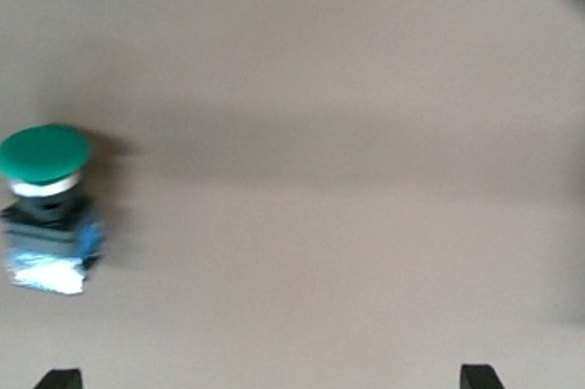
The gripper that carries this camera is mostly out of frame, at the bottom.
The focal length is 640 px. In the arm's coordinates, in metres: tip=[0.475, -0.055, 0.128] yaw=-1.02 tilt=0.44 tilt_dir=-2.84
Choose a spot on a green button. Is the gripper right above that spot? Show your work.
Green button: at (45, 153)
Going straight down, the gripper lands at: (326, 131)
Gap right in the picture: about -0.121 m
Gap up in the picture: about -0.004 m
Picture right, in the arm's axes = (cos(yaw), sin(yaw)) = (cos(-1.02), sin(-1.02)) = (0.523, -0.852)
Picture up, in the arm's axes = (-sin(yaw), cos(yaw)) = (0.852, 0.523)
Move = gap right * picture right + gap up * picture up = -0.121 * (0.523, -0.852) + (-0.004) * (0.852, 0.523) = (-0.067, 0.101) m
New position = tip + move = (0.475, -0.055) + (-0.067, 0.101) = (0.408, 0.046) m
Length of the move = sqrt((-0.067)^2 + 0.101^2) = 0.121 m
Lined up (within 0.02 m)? 0.121 >= 0.02, so no
